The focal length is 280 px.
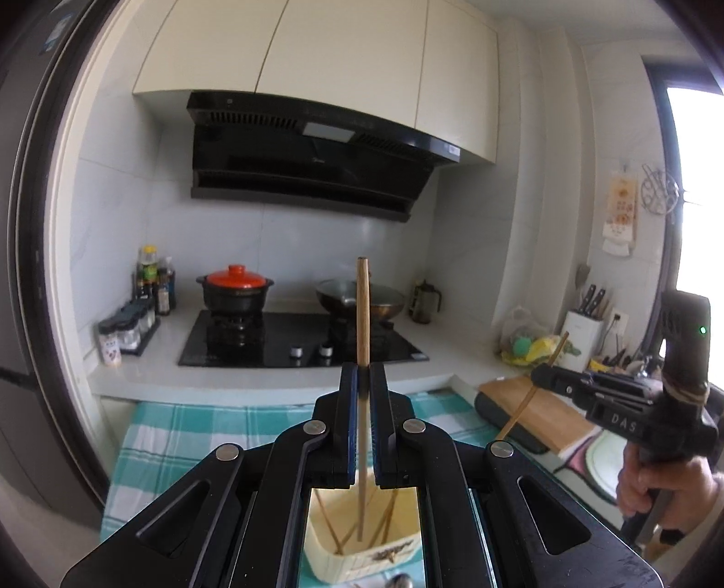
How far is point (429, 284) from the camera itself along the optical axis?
4.318 ft

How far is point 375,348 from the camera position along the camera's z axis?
914 mm

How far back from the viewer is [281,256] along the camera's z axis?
1.109 meters

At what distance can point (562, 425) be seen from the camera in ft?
1.702

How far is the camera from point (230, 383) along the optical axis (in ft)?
1.925

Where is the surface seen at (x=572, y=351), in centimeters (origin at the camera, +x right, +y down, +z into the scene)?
(75.4, 20.2, 79.0)

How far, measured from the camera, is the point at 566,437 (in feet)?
1.544

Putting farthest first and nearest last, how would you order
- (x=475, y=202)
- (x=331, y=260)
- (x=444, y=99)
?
1. (x=331, y=260)
2. (x=475, y=202)
3. (x=444, y=99)

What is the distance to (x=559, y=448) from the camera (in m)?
0.436

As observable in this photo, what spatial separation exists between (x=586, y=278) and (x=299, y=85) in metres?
1.213

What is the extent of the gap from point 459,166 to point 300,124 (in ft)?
2.418

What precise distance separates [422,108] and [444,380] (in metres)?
0.870

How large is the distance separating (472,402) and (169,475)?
0.763 m

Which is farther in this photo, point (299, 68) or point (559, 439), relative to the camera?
point (299, 68)

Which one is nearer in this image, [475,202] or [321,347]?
[321,347]

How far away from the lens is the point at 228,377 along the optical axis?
60.4cm

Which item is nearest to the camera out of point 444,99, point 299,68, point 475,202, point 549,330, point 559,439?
point 559,439

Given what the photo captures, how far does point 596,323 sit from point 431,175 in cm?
97.3

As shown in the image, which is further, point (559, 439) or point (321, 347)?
point (321, 347)

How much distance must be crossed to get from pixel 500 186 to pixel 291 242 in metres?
0.850

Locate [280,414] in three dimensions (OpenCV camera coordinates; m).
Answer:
(-0.189, 0.278, 0.594)

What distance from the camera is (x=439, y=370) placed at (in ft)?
2.705

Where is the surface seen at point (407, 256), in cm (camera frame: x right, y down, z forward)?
(21.6, -17.6, 132.3)
